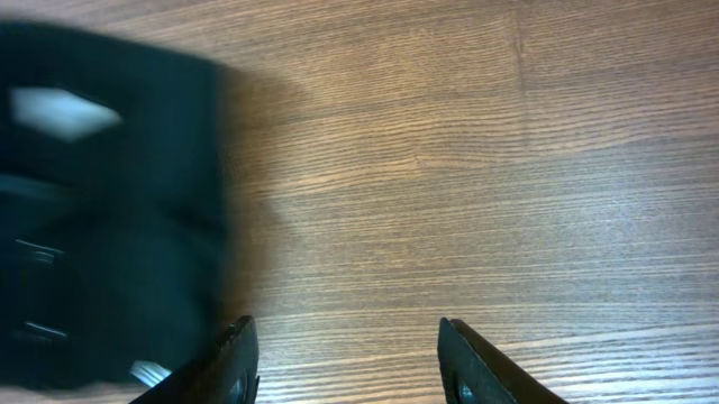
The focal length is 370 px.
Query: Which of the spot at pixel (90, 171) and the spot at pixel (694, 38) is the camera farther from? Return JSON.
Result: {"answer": "spot at pixel (90, 171)"}
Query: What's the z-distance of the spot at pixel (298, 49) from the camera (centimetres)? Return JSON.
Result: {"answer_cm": 26.0}
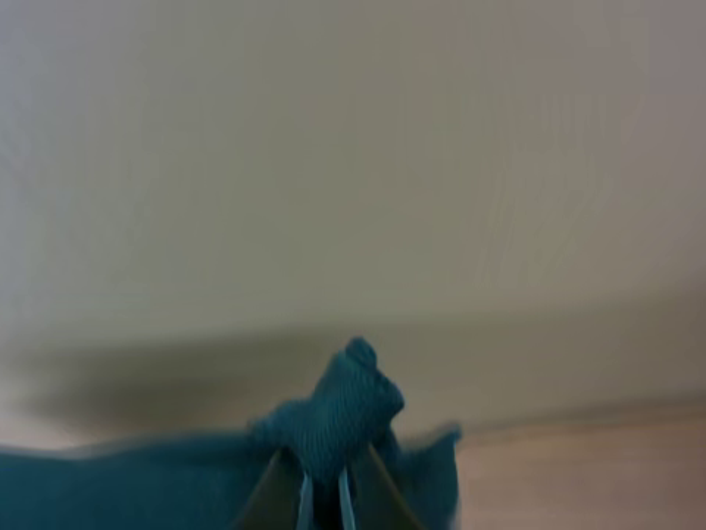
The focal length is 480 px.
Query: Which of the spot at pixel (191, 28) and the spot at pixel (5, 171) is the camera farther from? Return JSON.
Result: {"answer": "spot at pixel (5, 171)"}
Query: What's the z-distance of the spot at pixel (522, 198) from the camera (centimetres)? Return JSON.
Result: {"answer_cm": 31.7}
